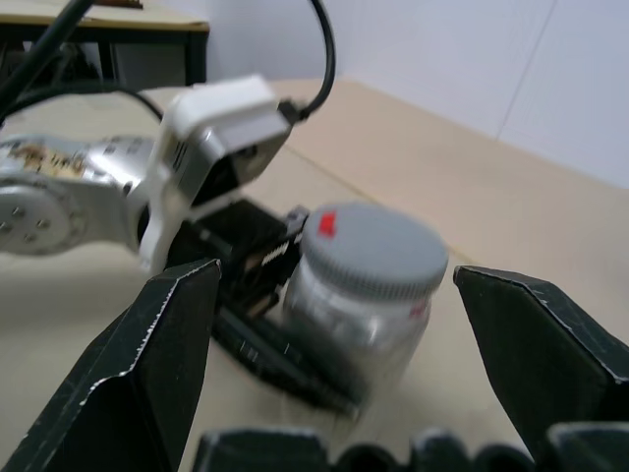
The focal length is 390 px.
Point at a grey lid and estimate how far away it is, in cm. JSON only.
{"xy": [368, 250], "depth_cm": 13.3}
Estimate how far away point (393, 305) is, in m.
0.129
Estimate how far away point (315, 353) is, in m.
0.144
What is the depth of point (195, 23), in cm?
105.9
